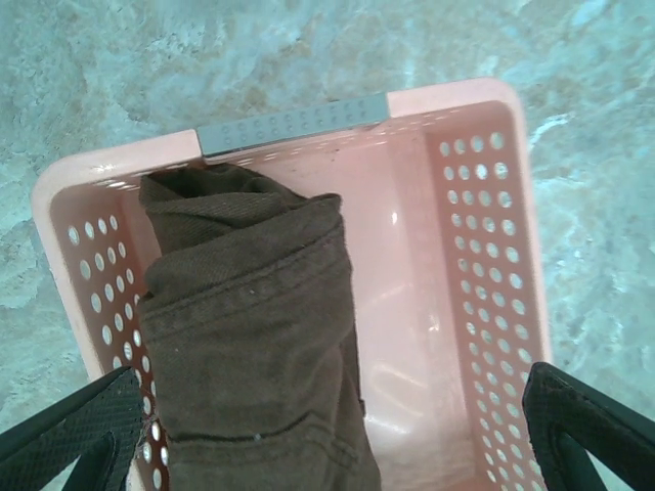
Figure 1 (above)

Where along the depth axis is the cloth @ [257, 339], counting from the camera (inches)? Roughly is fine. 6 inches
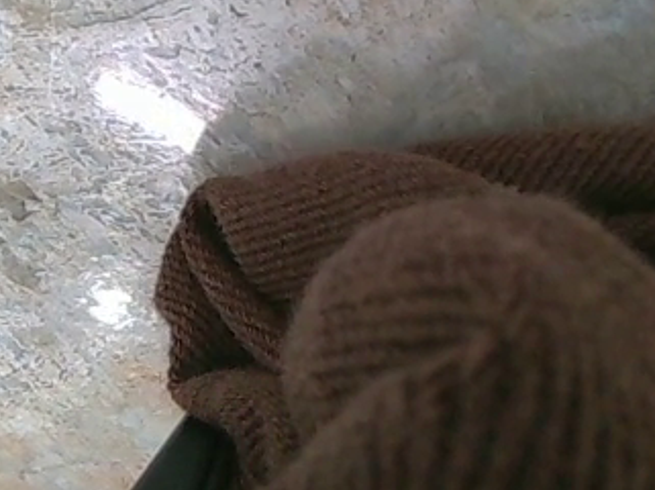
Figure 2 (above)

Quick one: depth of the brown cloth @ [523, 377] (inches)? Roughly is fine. 2 inches
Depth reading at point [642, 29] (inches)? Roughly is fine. 3 inches
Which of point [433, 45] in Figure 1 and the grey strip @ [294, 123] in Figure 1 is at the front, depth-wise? the grey strip @ [294, 123] in Figure 1
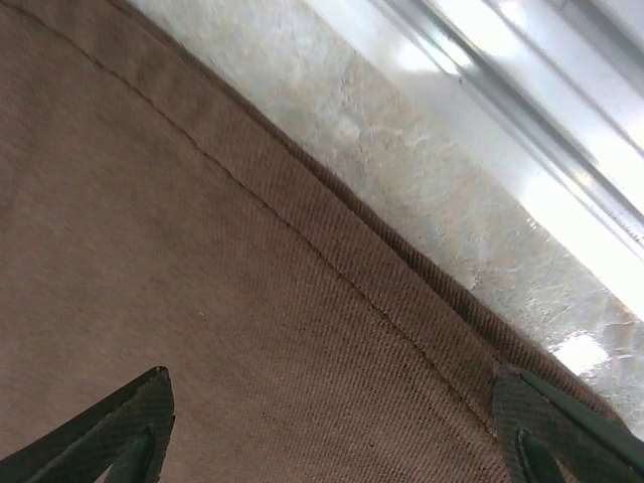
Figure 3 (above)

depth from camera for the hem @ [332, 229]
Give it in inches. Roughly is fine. 4 inches
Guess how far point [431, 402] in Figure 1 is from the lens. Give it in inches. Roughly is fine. 12 inches
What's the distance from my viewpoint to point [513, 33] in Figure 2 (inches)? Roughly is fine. 3 inches
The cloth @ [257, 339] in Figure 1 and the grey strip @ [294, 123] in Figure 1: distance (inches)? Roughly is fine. 3 inches
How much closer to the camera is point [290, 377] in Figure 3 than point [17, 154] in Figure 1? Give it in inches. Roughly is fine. 4 inches
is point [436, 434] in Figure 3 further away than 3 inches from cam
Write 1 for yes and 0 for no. 1
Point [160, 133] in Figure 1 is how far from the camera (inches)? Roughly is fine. 9 inches
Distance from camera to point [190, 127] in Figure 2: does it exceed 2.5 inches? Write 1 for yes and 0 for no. 1
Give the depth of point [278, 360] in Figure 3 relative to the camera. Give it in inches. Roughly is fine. 5 inches
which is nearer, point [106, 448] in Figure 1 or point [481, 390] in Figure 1 point [106, 448] in Figure 1
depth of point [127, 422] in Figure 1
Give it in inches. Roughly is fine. 3 inches
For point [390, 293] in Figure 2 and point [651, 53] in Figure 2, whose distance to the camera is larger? point [651, 53] in Figure 2
